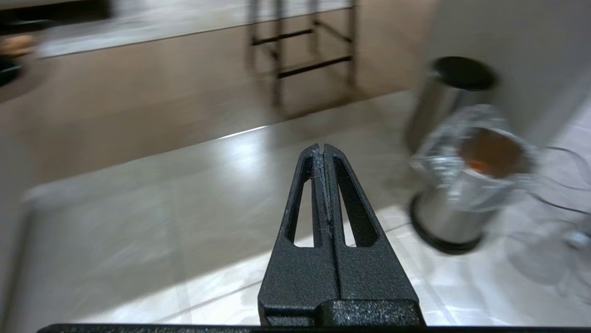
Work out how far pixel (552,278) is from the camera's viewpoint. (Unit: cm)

83.8 centimeters

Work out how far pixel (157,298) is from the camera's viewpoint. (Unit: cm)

80.9 centimeters

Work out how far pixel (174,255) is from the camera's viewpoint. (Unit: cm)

89.3 centimeters

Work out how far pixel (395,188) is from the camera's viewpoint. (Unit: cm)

106.9 centimeters

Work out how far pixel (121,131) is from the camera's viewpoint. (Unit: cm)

129.8 centimeters

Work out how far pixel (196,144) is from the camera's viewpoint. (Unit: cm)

123.9 centimeters

